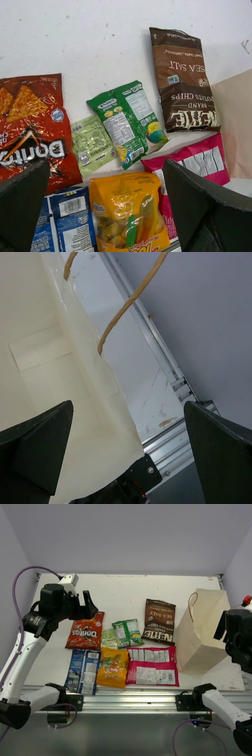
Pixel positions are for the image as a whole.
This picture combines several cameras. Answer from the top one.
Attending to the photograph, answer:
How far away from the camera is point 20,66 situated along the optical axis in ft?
1.274

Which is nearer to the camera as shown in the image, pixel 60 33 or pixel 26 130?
pixel 26 130

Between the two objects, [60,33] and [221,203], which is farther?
[60,33]

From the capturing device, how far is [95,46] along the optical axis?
45.7 centimetres

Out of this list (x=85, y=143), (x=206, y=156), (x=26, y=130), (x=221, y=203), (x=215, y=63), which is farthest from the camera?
(x=215, y=63)

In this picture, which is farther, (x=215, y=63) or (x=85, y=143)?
(x=215, y=63)

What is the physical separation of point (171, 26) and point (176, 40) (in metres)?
0.073

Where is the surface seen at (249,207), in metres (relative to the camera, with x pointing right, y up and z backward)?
(0.038, -0.025, -0.064)

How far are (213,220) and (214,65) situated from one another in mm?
596

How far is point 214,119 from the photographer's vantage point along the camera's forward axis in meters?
0.508

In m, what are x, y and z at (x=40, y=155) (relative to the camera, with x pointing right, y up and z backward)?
(-0.149, -0.052, -0.348)

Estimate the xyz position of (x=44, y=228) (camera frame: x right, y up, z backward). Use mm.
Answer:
(-142, -179, -347)

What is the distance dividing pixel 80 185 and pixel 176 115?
25.5 cm

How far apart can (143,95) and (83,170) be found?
208mm

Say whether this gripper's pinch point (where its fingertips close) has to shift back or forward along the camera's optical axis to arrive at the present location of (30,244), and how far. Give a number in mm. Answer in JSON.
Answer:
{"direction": "back", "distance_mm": 37}

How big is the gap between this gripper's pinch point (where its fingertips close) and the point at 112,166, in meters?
0.292

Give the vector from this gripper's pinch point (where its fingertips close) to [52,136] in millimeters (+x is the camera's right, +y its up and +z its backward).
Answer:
(-118, 7, -217)

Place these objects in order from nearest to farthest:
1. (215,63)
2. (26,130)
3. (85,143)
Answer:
(26,130) < (85,143) < (215,63)

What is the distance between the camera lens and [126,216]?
347mm

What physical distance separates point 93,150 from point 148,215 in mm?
159

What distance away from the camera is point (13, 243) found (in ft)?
0.298

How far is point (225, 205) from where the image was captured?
6.8cm

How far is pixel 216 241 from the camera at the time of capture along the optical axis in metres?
0.073

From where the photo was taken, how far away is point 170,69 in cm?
48.1

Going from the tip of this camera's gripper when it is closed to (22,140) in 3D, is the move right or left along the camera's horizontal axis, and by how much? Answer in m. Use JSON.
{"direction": "left", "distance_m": 0.161}

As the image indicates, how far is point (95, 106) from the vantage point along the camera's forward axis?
0.423m

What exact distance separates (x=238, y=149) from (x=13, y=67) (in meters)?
0.529
